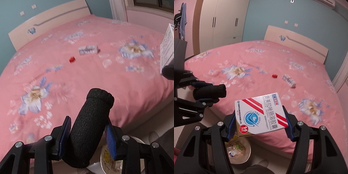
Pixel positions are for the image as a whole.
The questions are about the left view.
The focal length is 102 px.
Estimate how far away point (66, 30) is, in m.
1.267
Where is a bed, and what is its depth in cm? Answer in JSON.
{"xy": [70, 76], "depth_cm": 48.5}
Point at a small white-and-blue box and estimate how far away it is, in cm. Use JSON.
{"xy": [88, 50], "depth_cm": 57.4}
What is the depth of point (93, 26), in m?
1.039
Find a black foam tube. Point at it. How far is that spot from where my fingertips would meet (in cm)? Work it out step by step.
Where the fingertips would meet: at (87, 120), depth ~ 13.1 cm
Black foam tube: at (88, 129), depth ~ 9.1 cm
Ahead = object depth - fingertip depth = 9.1 - 13.1 = -4.0 cm
Right of the fingertips ~ 0.1 cm
Down from the fingertips ~ -0.1 cm
Total distance = sqrt(ahead**2 + right**2 + down**2) = sqrt((-4.0)**2 + 0.1**2 + (-0.1)**2) = 4.0 cm
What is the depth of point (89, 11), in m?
1.683
